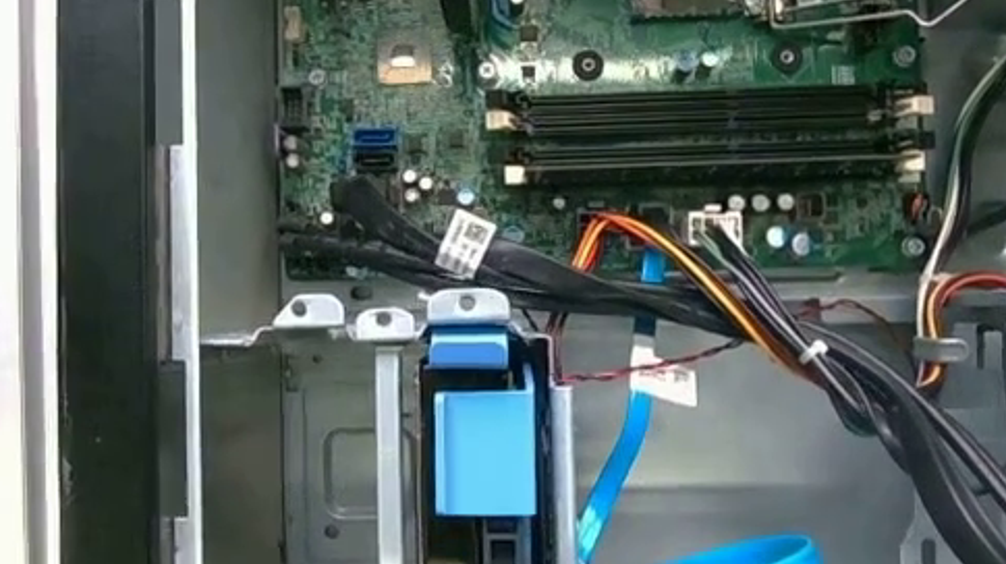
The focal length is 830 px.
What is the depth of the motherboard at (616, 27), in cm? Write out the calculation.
Real size ≈ 24.1 cm
Edge pixels: (283, 27), (917, 27)
Size in the image = 917 − 283 = 634 px
Depth = focal length × real size / size in the image = 830 × 24.1 / 634 = 31.6 cm
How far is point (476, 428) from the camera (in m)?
0.174
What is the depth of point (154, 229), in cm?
16.7
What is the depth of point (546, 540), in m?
0.185
